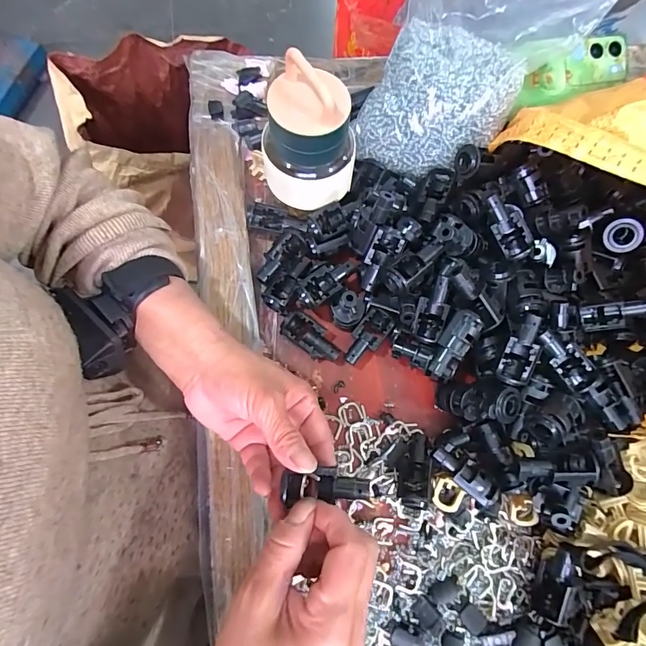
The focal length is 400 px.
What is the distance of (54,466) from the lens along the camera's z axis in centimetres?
20.6

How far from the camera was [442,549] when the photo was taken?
294 millimetres

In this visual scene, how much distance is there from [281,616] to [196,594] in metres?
0.176

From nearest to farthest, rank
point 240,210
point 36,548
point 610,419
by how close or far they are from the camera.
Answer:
1. point 36,548
2. point 610,419
3. point 240,210

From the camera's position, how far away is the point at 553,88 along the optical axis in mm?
376

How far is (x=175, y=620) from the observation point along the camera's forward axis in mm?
322

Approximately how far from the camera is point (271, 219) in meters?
0.366

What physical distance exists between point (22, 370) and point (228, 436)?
0.411 ft

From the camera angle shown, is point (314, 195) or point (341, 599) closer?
point (341, 599)

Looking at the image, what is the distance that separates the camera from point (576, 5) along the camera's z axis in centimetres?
29.7

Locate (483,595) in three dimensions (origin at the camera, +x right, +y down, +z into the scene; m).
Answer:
(0.118, 0.198, 0.283)

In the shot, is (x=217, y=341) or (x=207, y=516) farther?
(x=207, y=516)

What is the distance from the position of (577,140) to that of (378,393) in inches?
9.42

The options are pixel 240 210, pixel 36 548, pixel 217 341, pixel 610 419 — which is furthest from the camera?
pixel 240 210

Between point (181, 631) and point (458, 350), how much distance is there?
0.320 meters

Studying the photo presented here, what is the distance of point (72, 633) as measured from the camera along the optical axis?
0.798 feet

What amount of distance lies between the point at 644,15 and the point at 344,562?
1.116m

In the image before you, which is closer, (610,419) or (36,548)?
(36,548)

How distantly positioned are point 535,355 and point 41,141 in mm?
377

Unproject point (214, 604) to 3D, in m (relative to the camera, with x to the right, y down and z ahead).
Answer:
(-0.074, 0.194, 0.279)

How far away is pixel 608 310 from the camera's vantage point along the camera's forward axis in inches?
12.24

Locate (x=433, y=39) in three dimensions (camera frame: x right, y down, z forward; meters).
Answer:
(0.093, -0.237, 0.325)

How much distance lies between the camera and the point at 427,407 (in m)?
0.334
